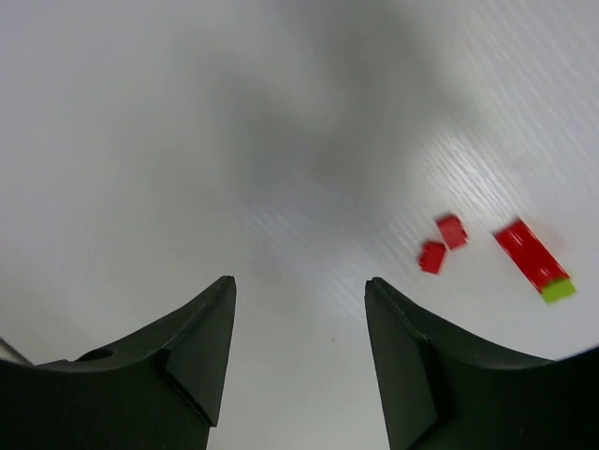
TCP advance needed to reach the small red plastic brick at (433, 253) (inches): 1.6
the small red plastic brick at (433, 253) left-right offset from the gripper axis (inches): right 2.9
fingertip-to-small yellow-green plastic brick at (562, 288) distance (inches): 5.8
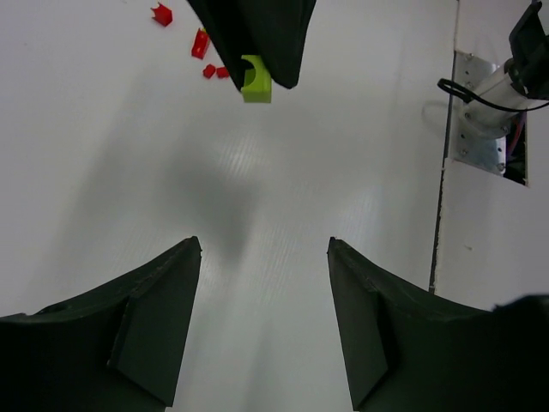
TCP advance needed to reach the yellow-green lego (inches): 2.0
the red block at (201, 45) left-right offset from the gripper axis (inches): left 3.6
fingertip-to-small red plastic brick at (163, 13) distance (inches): 16.6
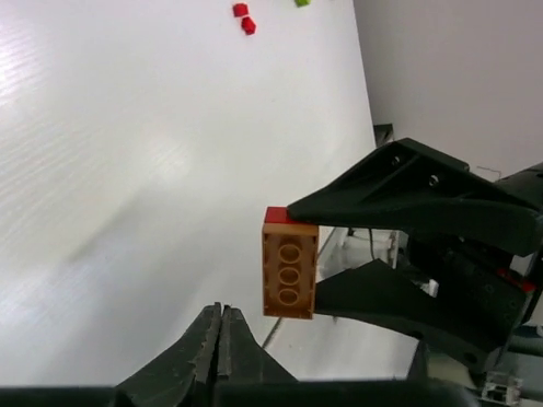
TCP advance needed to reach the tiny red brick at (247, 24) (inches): 15.7
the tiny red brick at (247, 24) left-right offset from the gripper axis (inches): right 0.7
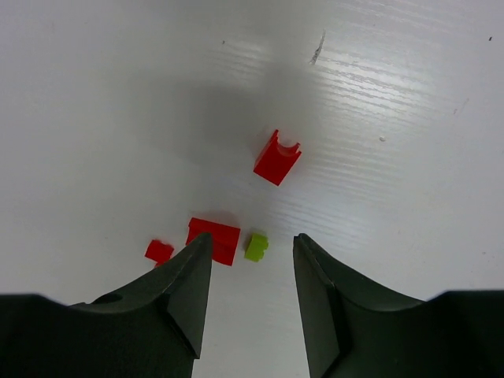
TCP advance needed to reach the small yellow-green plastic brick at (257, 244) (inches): 0.9
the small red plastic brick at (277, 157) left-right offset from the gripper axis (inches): right 0.5
